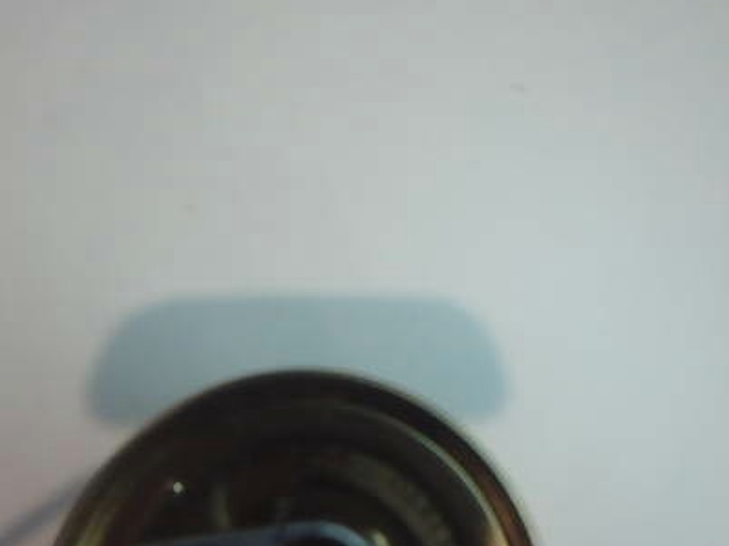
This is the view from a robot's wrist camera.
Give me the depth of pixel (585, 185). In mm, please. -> About 195 mm.
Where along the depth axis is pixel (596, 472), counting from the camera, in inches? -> Pixel (596, 472) sits about 6.7 in away.
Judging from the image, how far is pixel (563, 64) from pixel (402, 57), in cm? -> 4.0 cm
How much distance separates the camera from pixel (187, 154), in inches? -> Around 7.8 in.
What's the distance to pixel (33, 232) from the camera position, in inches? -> Depth: 7.5 in.
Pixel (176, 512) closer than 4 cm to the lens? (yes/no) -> No.
